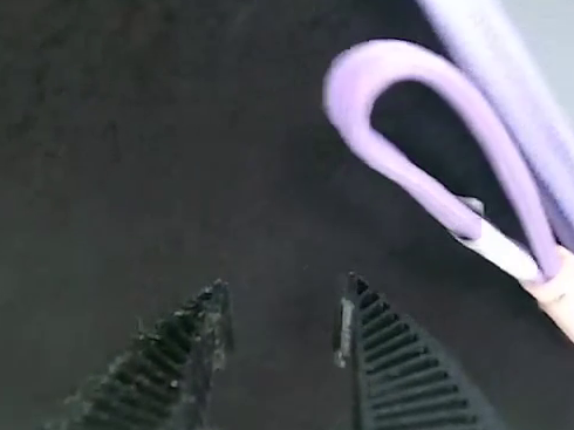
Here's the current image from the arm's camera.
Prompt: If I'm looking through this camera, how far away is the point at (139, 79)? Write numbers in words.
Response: Fifteen centimetres

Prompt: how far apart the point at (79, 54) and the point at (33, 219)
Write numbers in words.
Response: Five centimetres

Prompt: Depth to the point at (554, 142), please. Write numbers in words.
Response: Sixteen centimetres

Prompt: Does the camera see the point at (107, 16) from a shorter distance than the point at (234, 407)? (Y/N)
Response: Y

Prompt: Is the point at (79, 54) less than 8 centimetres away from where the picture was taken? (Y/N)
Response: N

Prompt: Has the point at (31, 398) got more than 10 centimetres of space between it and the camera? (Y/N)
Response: Y

